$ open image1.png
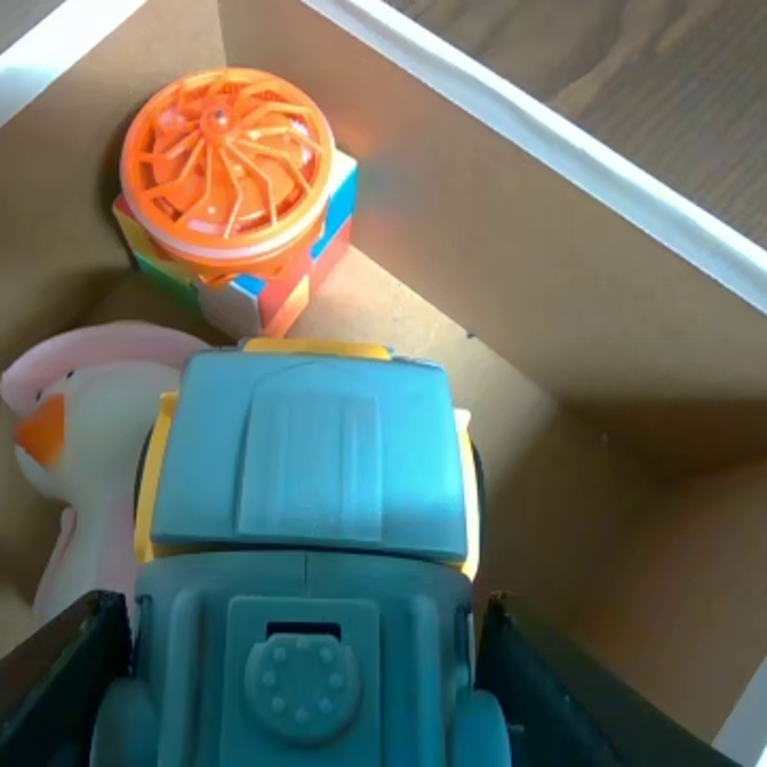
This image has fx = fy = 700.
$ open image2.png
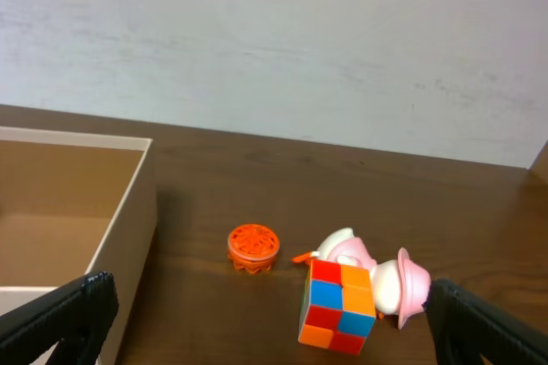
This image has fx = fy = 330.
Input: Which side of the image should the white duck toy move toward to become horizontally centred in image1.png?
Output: Right
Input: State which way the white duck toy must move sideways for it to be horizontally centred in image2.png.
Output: Left
